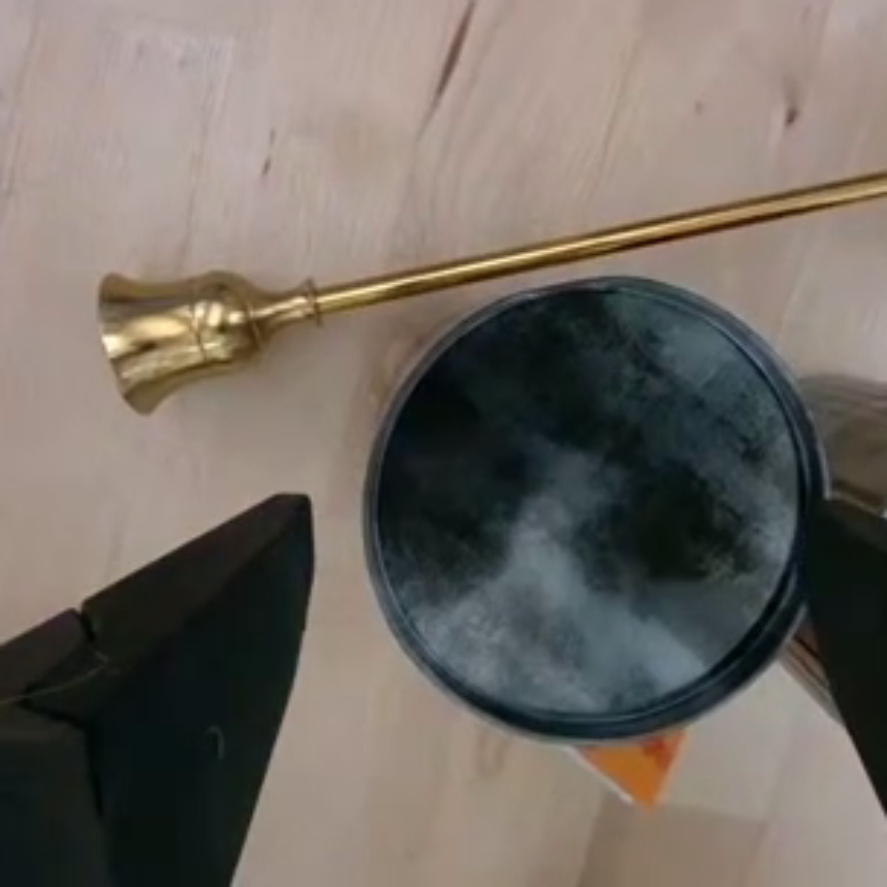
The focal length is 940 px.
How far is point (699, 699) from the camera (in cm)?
16.1
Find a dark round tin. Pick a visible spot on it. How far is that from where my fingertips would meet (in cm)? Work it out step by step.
Where the fingertips would meet: pixel (552, 538), depth ≈ 11.0 cm
Dark round tin: pixel (594, 498), depth ≈ 15.8 cm
Ahead = object depth - fingertip depth = 15.8 - 11.0 = 4.8 cm
Right of the fingertips ≈ 1.2 cm
Down from the fingertips ≈ 0.2 cm
Total distance = √(ahead² + right² + down²) = √(4.8² + 1.2² + 0.2²) = 5.0 cm
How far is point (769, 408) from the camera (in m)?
0.160
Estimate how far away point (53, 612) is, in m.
0.238
